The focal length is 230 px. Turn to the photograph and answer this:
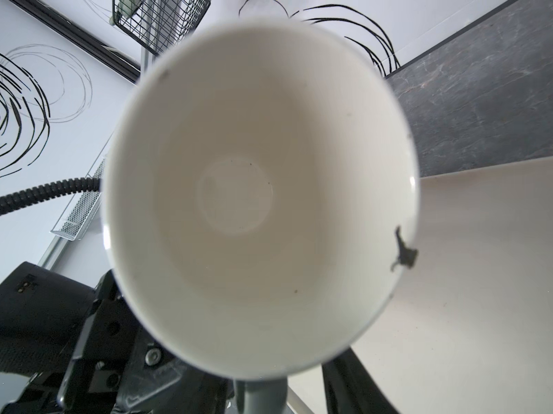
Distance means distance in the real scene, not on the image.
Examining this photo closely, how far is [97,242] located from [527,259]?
841mm

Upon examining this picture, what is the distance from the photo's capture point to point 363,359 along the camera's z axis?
0.779 feet

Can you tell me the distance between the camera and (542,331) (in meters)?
0.154

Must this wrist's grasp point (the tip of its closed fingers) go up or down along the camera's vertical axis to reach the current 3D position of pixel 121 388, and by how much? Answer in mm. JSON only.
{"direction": "down", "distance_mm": 35}

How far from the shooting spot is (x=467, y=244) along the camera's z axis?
0.685 ft

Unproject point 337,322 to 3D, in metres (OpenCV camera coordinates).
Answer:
(0.017, 0.031, 0.067)

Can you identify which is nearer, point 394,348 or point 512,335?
point 512,335

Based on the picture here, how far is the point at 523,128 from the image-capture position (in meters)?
0.215

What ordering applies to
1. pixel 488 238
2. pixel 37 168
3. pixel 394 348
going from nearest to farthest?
pixel 488 238 → pixel 394 348 → pixel 37 168

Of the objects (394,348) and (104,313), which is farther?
(394,348)

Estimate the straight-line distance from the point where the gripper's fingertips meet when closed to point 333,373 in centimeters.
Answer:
2.8

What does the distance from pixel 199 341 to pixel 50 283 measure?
6.37 inches

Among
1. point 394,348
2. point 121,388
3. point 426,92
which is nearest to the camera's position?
point 121,388

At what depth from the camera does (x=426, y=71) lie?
0.344 m

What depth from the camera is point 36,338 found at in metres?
0.135

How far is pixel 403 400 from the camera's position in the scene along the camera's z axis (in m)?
0.197

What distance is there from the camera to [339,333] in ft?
0.207

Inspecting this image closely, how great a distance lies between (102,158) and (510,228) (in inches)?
33.42

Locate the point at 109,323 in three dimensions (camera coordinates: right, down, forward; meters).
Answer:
(-0.093, 0.060, 0.127)

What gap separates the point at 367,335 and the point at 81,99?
880 millimetres

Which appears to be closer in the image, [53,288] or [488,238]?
[53,288]

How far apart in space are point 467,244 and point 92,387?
0.936ft

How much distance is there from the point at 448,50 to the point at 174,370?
18.08 inches

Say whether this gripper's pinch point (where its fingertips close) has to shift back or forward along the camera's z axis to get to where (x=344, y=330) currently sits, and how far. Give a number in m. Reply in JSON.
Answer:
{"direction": "back", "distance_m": 0.032}

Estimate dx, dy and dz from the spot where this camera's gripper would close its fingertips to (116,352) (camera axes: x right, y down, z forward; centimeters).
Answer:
(-8.6, 2.3, 2.9)

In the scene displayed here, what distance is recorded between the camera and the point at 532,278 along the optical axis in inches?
6.59

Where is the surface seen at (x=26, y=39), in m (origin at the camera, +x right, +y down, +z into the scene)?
(-0.667, -0.417, 0.606)
